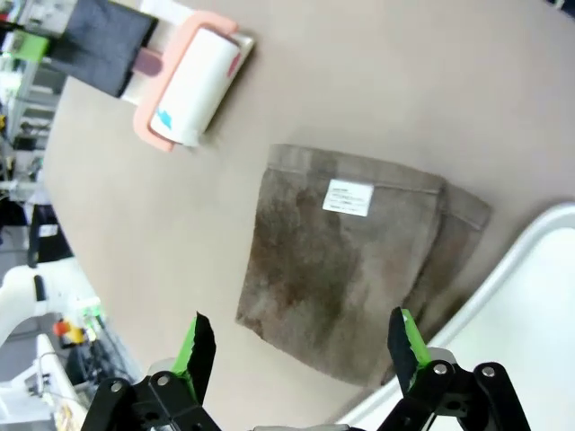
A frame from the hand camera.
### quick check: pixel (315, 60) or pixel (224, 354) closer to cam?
pixel (315, 60)

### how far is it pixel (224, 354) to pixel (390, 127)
~27.1 centimeters

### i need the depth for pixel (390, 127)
~23.0 centimeters

